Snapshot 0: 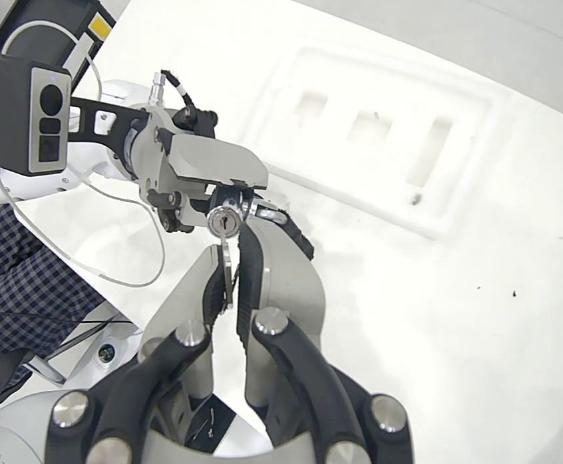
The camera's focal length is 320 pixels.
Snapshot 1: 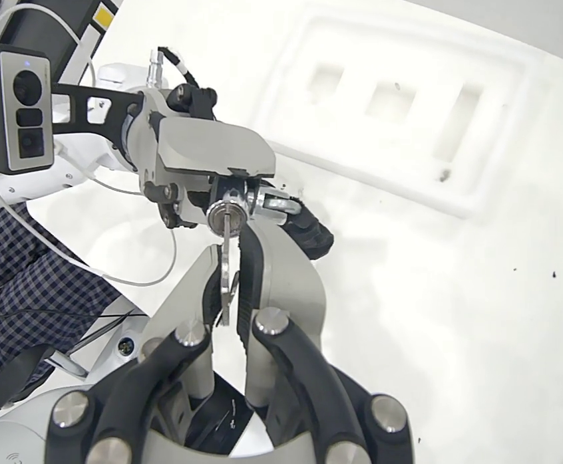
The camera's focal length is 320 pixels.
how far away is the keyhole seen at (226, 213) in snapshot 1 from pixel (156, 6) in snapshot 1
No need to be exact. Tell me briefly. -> The distance is about 61 cm.
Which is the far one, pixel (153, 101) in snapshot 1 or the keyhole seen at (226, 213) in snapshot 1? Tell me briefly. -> I think pixel (153, 101) in snapshot 1.
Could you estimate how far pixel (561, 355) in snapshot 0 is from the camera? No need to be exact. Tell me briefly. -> Approximately 42 cm.
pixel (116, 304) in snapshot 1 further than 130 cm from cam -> no
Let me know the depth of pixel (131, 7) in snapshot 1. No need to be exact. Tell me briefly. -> 56 cm, roughly.
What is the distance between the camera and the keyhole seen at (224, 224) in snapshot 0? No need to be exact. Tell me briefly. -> Roughly 16 cm from the viewpoint.
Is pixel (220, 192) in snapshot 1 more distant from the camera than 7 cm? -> yes
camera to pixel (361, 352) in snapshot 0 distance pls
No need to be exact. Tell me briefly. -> Roughly 45 cm from the viewpoint.
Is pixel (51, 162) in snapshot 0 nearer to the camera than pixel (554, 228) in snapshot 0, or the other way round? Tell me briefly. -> Pixel (51, 162) in snapshot 0.
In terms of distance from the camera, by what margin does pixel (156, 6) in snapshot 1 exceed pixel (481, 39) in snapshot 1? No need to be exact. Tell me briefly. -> Approximately 13 cm.
